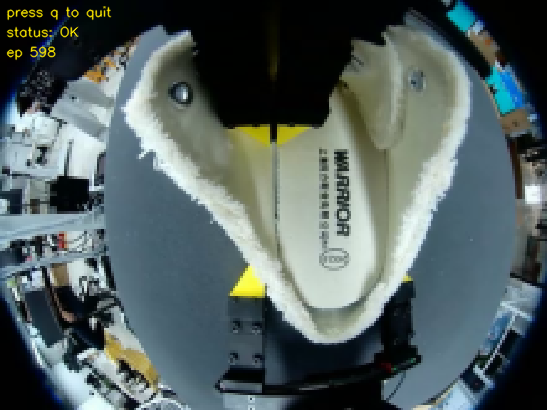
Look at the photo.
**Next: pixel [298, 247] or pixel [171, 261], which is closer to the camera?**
pixel [298, 247]

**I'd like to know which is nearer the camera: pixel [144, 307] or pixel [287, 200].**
pixel [287, 200]

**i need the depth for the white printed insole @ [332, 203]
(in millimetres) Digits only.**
94

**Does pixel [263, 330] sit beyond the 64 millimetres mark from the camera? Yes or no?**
Yes.

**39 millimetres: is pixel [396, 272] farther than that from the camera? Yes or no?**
Yes.

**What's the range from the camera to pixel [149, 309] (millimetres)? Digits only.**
139

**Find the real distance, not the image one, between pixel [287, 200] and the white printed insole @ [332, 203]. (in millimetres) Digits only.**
25

